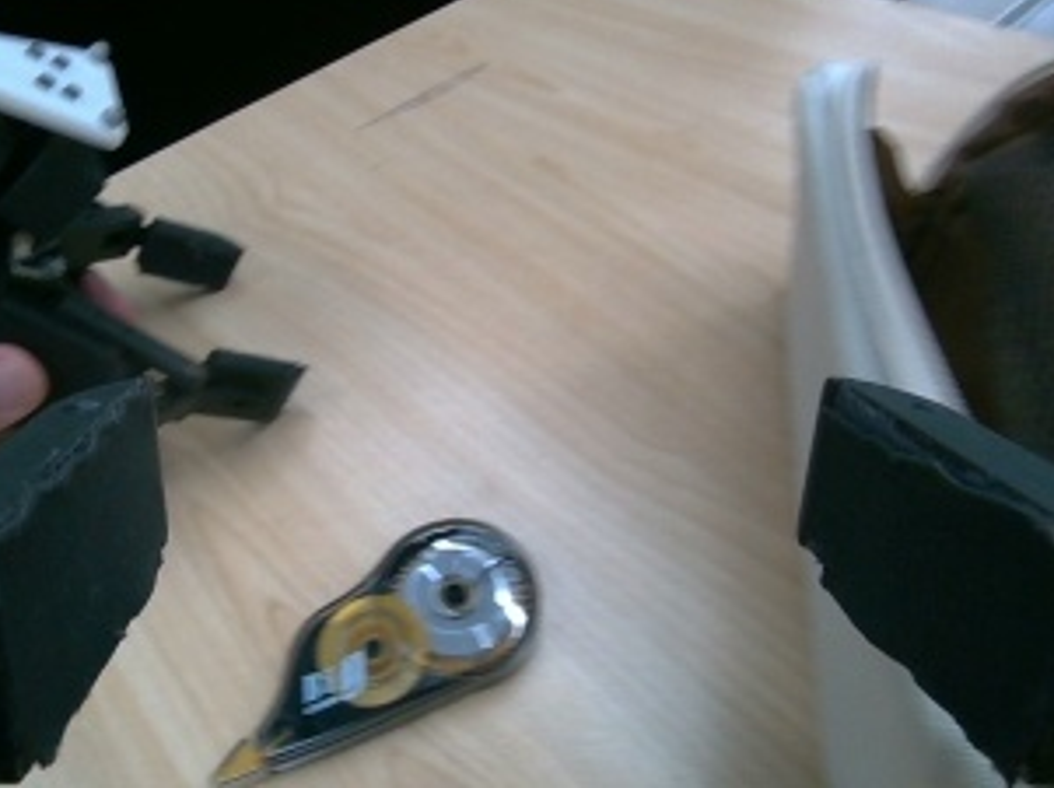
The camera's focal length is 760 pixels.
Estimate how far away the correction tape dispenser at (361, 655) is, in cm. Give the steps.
Physical span ≈ 3.8 cm
Edge pixels: (336, 599), (393, 727)
Apparent span = √((393 − 336)² + (727 − 599)²) = 140 px
Distance from the camera = focal length × physical span / apparent span = 760 × 3.8 / 140 = 20.6 cm
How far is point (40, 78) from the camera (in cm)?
20.8
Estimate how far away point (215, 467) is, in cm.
27.4
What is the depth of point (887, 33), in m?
0.411
